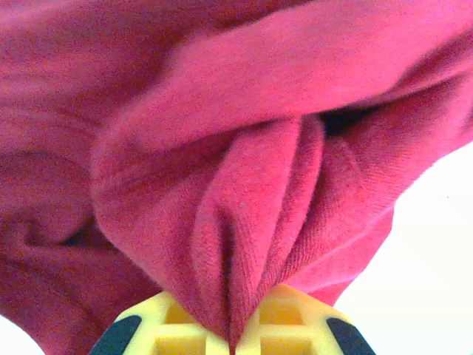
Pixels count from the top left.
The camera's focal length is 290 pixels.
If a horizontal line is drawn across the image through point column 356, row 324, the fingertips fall above it.
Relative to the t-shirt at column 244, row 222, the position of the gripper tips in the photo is lower.
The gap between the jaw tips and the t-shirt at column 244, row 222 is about 1.5 in.
